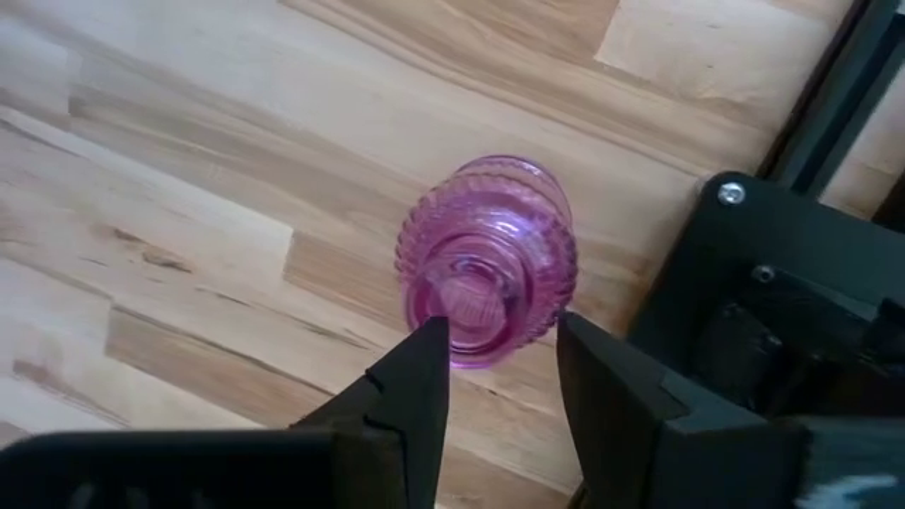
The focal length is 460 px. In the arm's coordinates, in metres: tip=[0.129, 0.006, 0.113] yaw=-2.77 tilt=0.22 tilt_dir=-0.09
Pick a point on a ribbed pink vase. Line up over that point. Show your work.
Ribbed pink vase: pixel (487, 262)
Going straight down, the gripper lands at: (511, 311)
Gap right in the picture: about -0.007 m
Gap up in the picture: about 0.012 m
Picture right, in the arm's axes = (cos(yaw), sin(yaw)) = (cos(-2.77), sin(-2.77)) = (-0.932, -0.363)
Picture up, in the arm's axes = (-sin(yaw), cos(yaw)) = (0.363, -0.932)
Move = gap right * picture right + gap up * picture up = -0.007 * (-0.932, -0.363) + 0.012 * (0.363, -0.932) = (0.011, -0.009) m
New position = tip + move = (0.129, 0.006) + (0.011, -0.009) = (0.140, -0.003) m
Length of the move = sqrt(0.011^2 + (-0.009)^2) = 0.014 m
Already lined up (within 0.02 m)? 0.014 < 0.02, so yes
